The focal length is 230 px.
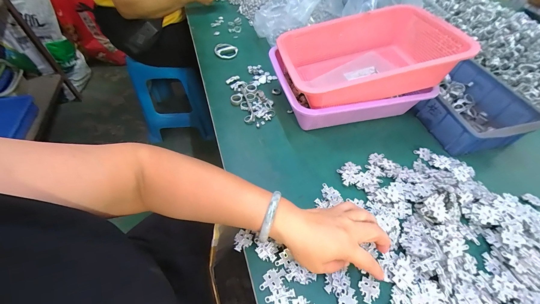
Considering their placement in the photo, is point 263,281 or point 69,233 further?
point 263,281

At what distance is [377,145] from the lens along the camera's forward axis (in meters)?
0.465

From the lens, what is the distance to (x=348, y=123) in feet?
1.598

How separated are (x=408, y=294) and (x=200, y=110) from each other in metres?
1.135

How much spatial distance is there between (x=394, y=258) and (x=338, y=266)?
0.302ft

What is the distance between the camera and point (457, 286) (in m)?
0.309

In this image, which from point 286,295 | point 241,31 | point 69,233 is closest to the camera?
point 69,233

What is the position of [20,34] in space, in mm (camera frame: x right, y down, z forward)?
(-1180, -556, 1099)

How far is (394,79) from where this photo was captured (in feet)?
1.246

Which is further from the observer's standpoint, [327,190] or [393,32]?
[393,32]

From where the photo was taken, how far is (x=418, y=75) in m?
0.385

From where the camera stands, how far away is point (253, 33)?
0.701 metres

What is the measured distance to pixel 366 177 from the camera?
1.330 ft

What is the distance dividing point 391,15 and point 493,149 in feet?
1.133

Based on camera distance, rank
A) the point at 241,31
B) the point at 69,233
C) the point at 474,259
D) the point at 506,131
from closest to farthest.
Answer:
the point at 69,233
the point at 474,259
the point at 506,131
the point at 241,31

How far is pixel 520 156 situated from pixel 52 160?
0.738 metres

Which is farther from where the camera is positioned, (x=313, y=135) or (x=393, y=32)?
(x=393, y=32)

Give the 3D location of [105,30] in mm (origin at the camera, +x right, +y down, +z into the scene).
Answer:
(-556, -412, 787)

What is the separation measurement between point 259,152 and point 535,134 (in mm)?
576

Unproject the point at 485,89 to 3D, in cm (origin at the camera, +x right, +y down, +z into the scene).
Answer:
(47.9, -13.9, 51.5)

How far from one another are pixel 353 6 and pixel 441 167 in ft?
1.465

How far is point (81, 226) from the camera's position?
0.677 ft

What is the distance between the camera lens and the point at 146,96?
1129 millimetres
